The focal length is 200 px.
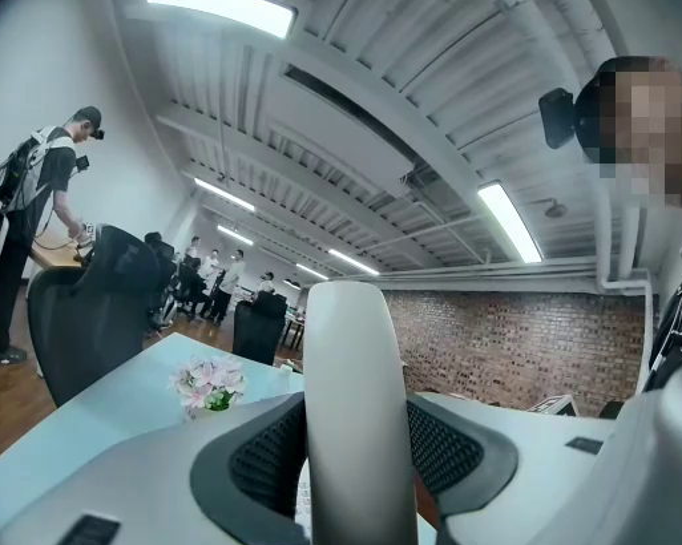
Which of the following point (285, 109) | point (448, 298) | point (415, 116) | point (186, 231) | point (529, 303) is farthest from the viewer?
point (186, 231)

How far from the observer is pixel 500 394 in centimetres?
204.6

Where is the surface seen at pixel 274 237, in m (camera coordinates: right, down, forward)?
(-1.742, -0.935, 5.179)

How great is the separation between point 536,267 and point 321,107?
123.80 inches

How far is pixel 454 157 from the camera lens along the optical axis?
165.2cm

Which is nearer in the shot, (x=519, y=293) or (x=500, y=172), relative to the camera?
(x=500, y=172)

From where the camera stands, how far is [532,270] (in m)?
2.056

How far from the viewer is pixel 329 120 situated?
161.7 cm

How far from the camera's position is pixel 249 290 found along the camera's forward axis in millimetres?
5036

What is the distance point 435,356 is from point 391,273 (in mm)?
2219

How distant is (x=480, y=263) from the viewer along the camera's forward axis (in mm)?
3085

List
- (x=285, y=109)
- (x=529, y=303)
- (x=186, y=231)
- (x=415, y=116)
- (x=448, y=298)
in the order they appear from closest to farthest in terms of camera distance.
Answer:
(x=415, y=116) → (x=285, y=109) → (x=529, y=303) → (x=448, y=298) → (x=186, y=231)

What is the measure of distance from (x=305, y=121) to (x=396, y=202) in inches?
68.84

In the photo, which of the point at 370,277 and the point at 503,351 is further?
the point at 370,277

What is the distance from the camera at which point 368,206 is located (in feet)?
10.901

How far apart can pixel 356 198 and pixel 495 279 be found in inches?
105.87

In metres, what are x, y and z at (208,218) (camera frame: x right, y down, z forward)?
(-3.433, -1.430, 4.706)

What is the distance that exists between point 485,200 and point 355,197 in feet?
6.886

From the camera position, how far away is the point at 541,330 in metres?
2.000

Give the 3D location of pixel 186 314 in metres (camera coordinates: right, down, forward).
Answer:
(-3.111, 0.780, 3.480)

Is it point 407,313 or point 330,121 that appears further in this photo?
point 407,313

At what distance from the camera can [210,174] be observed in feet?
11.828

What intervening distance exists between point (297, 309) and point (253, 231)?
7.797ft
